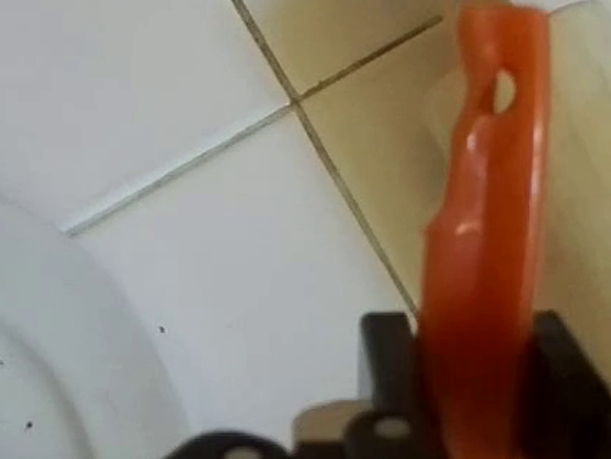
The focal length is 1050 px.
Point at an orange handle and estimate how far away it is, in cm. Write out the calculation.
Pixel: (482, 241)
Opposite edges: (425, 251), (536, 263)
Span in the image = √((536 - 425)² + (263 - 251)²) = 112 px
Actual span ≈ 1.7 cm
Depth = focal length · actual span / span in the image = 1050 · 1.7 / 112 = 15.9 cm
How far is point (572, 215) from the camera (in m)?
0.264
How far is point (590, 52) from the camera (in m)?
0.268
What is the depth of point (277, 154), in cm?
32.9
